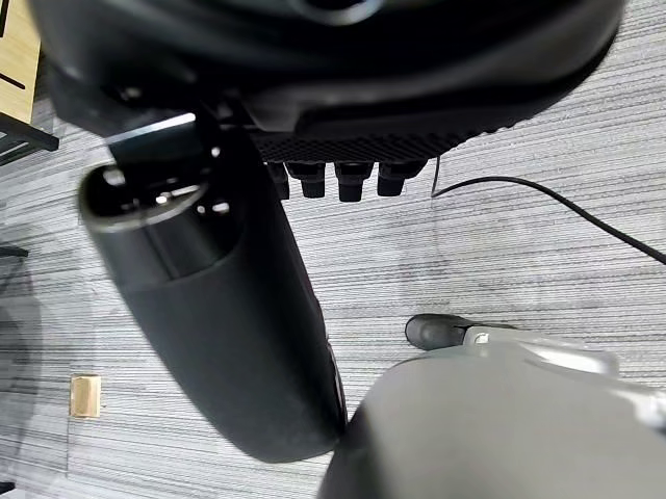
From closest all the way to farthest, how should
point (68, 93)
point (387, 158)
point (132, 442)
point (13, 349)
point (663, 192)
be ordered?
point (68, 93) < point (387, 158) < point (663, 192) < point (132, 442) < point (13, 349)

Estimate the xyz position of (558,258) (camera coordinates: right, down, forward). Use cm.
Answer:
(38.9, -0.2, 54.2)

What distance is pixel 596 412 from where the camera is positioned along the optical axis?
84 mm

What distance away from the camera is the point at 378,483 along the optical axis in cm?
7.8

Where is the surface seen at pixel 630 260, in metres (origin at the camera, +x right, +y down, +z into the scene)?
(0.485, 0.002, 0.510)

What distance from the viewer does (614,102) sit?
1.780 ft

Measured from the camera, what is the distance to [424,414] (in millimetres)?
109

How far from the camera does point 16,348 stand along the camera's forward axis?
1042 mm

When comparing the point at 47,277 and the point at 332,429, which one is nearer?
the point at 332,429

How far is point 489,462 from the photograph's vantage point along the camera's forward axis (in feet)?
0.29

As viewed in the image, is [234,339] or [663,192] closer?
[234,339]

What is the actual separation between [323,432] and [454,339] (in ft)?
1.76

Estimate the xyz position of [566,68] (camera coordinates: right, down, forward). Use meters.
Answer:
(0.043, -0.035, 0.057)

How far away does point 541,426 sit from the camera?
10.6 cm

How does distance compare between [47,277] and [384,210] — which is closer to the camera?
[384,210]

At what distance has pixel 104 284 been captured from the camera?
3.115ft

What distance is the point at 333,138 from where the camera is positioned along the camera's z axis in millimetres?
69

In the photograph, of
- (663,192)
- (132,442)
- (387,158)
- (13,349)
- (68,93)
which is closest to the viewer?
(68,93)

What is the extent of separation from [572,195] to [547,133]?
12.4 cm

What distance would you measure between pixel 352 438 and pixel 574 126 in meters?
0.69

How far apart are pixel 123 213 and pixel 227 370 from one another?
37 millimetres

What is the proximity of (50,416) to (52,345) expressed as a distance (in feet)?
0.69

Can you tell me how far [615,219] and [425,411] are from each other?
0.61 m
